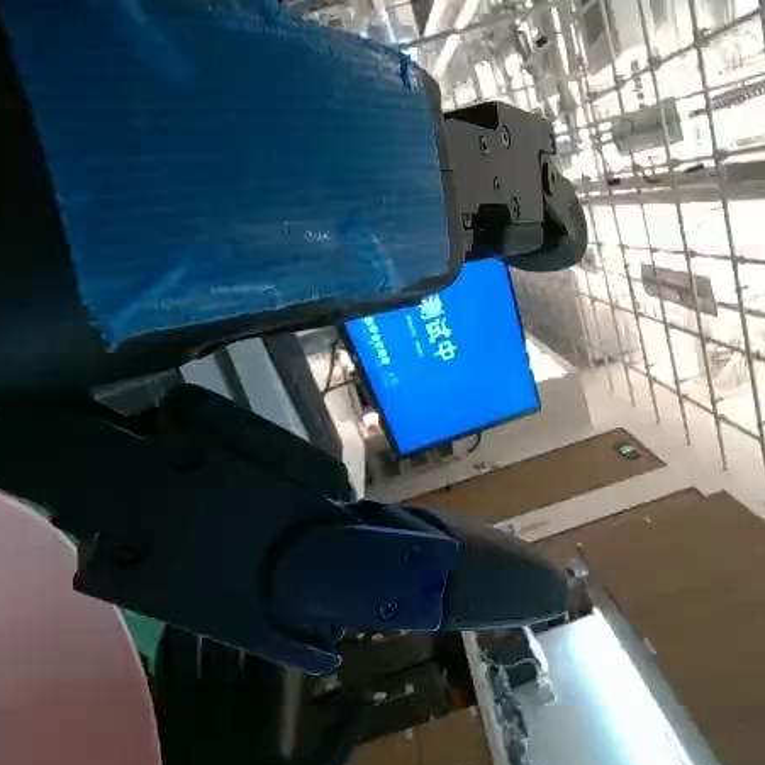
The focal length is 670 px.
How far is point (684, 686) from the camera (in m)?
2.431
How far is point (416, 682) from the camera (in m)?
2.854
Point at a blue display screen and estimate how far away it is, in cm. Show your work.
Location: (441, 355)
Opposite edges: (366, 387), (523, 329)
Size in pixels = sqrt((523 - 366)^2 + (387 - 329)^2) = 167 px
True size ≈ 34.0 cm
Depth = focal length * true size / size in pixels = 670 * 34.0 / 167 = 136.4 cm
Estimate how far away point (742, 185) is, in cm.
328.2
